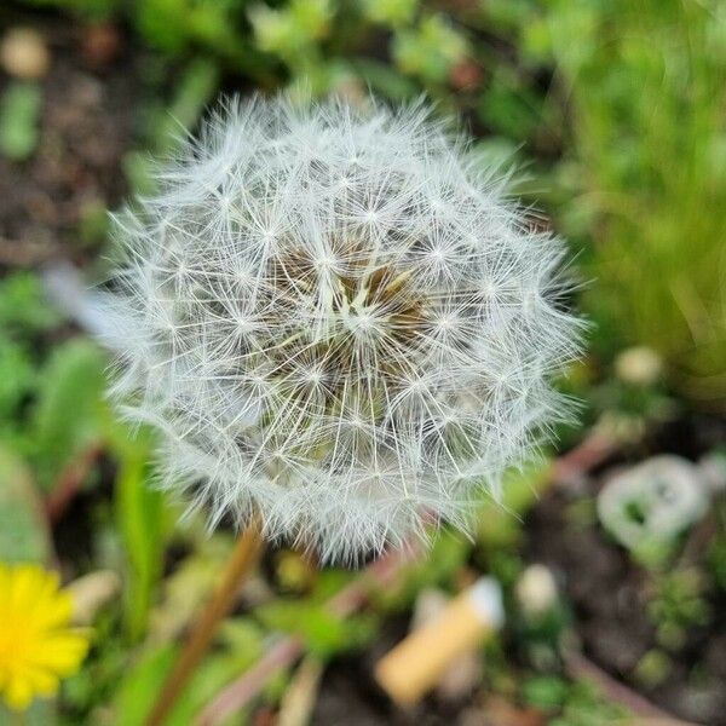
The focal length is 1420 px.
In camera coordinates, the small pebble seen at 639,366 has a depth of 23 cm.
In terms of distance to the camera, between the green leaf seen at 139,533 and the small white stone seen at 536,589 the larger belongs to the small white stone.
